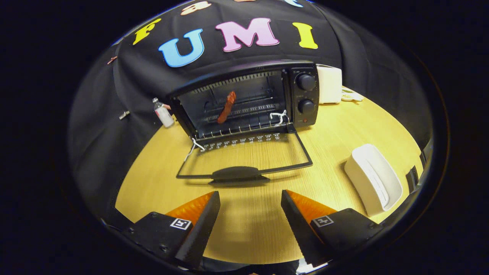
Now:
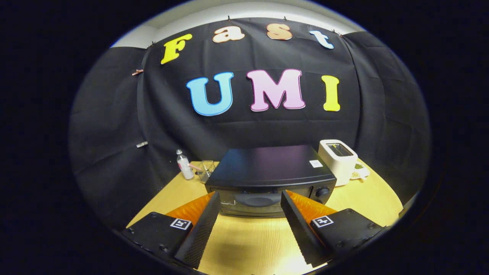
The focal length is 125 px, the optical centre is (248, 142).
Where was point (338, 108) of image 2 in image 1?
[316, 47]
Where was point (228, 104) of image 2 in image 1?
[200, 52]
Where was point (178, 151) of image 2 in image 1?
[154, 99]
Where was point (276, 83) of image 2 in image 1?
[246, 28]
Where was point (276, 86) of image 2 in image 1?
[246, 30]
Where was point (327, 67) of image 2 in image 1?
[298, 18]
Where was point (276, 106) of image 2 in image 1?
[249, 44]
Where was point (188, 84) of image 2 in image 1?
[159, 48]
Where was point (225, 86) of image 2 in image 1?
[195, 39]
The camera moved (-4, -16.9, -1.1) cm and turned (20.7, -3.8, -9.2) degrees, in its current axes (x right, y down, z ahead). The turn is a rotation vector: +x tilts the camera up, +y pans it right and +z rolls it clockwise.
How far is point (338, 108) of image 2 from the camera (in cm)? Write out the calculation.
Same point in image 1: (316, 47)
Lens distortion: too large to triangulate
Depth ≈ 70.9 cm
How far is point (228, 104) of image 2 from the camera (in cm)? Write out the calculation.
Same point in image 1: (200, 52)
Lens distortion: too large to triangulate
Depth ≈ 76.0 cm
